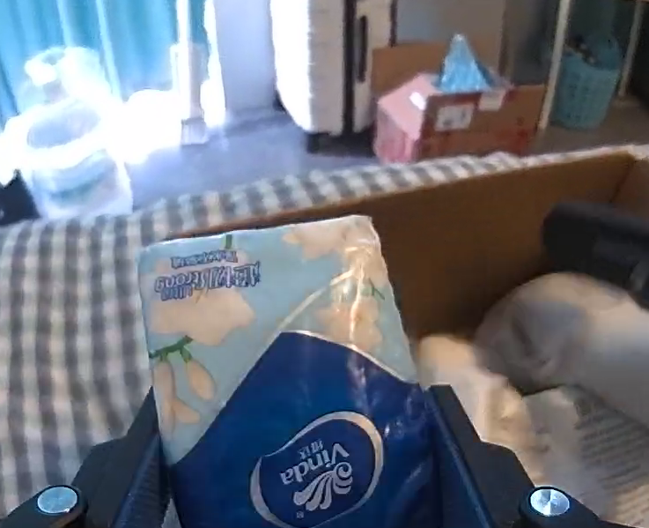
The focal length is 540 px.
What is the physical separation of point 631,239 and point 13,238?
13.83 inches

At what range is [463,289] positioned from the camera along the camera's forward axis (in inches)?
9.49

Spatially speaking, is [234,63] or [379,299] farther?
[234,63]

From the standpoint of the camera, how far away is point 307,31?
1446mm

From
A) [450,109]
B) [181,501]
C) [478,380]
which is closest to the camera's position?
[181,501]

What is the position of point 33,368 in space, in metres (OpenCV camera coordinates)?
(-0.158, 0.057, 0.263)

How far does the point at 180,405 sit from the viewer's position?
95mm

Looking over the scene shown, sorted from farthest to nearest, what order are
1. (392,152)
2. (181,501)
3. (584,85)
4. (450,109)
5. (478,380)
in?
1. (584,85)
2. (392,152)
3. (450,109)
4. (478,380)
5. (181,501)

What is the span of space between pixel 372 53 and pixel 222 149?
59.7 centimetres

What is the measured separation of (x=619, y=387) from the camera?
7.29 inches

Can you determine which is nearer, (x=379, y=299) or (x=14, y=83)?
(x=379, y=299)

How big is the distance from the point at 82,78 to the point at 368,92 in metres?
0.877

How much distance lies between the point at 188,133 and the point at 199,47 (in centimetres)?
31.5

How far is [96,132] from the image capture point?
1246mm

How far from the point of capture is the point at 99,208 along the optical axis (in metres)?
1.325

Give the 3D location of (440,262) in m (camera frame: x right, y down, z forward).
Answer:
(0.048, -0.001, 0.222)

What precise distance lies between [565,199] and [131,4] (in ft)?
6.081

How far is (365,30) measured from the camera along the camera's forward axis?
148.0 cm

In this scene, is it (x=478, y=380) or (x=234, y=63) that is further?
(x=234, y=63)

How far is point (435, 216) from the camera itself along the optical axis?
0.668 ft

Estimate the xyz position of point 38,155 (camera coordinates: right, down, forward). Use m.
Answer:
(-0.692, -0.264, 1.172)

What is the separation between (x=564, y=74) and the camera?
1.742 meters
